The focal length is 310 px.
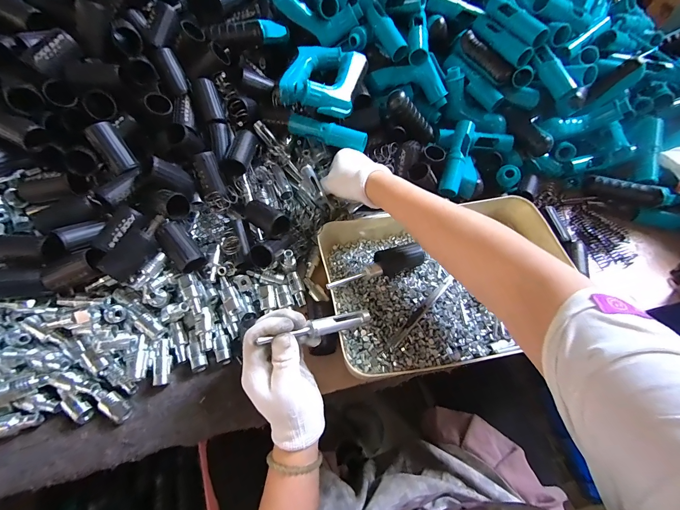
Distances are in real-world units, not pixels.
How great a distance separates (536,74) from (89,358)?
73.9 centimetres

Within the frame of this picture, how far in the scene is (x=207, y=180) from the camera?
432 millimetres

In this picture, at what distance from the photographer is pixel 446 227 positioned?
1.024ft

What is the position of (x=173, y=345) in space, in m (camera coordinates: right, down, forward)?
(-0.206, 0.113, 0.381)

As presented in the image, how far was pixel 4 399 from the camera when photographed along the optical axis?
13.19 inches

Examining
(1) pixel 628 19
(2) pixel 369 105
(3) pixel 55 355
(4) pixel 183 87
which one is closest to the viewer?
(3) pixel 55 355

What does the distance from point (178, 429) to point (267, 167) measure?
0.369m

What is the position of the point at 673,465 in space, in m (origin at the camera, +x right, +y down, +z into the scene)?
(0.175, 0.111, 0.161)

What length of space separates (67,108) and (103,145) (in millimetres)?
73

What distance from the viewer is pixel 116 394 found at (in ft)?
1.163

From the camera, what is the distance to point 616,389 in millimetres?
187

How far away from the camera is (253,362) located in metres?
0.297

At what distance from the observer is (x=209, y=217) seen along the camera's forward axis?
0.433m

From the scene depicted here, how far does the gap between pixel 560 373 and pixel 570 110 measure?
0.496 m

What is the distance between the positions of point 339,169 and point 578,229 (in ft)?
1.345

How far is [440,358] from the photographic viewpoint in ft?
1.143

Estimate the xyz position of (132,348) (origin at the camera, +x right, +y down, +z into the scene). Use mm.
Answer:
(-250, 112, 371)

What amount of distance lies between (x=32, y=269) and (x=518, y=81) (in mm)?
774

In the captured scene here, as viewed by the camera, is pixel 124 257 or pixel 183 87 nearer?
pixel 124 257

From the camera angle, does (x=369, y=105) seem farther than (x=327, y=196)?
Yes

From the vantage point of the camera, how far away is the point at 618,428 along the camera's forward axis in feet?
0.607

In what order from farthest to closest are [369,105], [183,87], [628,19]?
[628,19] → [369,105] → [183,87]

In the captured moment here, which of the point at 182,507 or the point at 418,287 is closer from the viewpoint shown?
the point at 418,287
